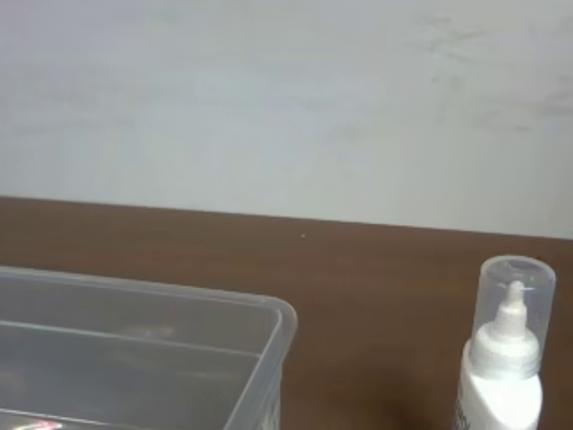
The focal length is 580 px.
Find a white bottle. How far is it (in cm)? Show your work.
Location: (495, 420)
Endpoints: (456, 400), (540, 413)
Size in pixels = √((540 − 456)² + (413 − 400)²) = 85 px
True size ≈ 3.5 cm
Depth = focal length × true size / size in pixels = 580 × 3.5 / 85 = 23.9 cm
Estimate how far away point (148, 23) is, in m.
0.557
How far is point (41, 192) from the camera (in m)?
0.660
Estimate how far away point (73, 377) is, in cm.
32.5
